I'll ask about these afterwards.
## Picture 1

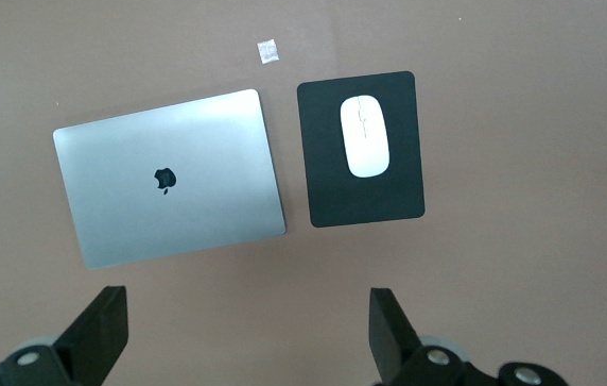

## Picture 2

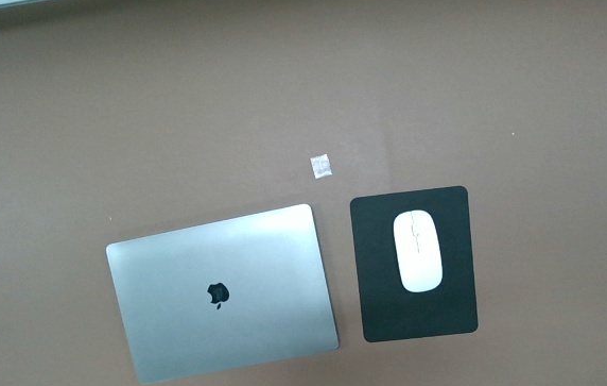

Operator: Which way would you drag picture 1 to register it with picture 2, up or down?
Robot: Down
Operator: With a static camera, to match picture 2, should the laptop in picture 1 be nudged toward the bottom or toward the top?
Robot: Toward the bottom
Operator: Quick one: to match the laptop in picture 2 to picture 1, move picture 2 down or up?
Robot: Up
